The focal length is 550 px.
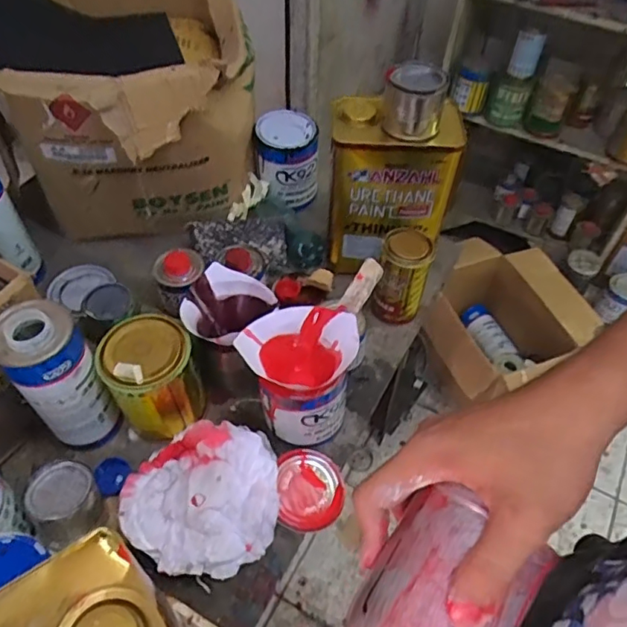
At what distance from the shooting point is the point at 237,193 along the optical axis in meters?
0.91

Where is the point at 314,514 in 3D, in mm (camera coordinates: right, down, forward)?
(1, 230, 629)

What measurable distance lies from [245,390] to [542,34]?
1.39m

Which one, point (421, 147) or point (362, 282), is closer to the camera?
point (362, 282)

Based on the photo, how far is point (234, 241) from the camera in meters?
0.85

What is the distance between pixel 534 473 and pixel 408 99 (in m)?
0.51

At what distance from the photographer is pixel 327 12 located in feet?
4.04

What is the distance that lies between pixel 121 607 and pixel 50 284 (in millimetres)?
636

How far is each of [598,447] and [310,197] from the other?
30.11 inches

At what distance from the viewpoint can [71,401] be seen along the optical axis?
1.983ft

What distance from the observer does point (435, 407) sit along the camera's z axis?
1547 mm

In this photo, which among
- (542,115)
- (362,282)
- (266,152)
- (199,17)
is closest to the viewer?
(362,282)

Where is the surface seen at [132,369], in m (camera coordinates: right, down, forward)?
(-0.198, 0.062, 0.603)

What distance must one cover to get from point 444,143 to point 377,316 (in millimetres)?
270

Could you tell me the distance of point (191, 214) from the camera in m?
0.90

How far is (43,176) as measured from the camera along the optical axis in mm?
811

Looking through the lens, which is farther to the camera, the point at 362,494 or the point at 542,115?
the point at 542,115

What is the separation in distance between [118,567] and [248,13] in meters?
1.48

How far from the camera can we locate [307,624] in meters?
1.20

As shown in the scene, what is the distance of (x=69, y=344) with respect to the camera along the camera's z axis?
1.866 feet

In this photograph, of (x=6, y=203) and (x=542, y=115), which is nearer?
(x=6, y=203)

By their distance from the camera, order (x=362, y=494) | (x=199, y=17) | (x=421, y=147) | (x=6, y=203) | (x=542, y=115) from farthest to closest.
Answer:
1. (x=542, y=115)
2. (x=199, y=17)
3. (x=6, y=203)
4. (x=421, y=147)
5. (x=362, y=494)

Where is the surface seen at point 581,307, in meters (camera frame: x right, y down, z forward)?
(0.707, -0.017, 1.449)
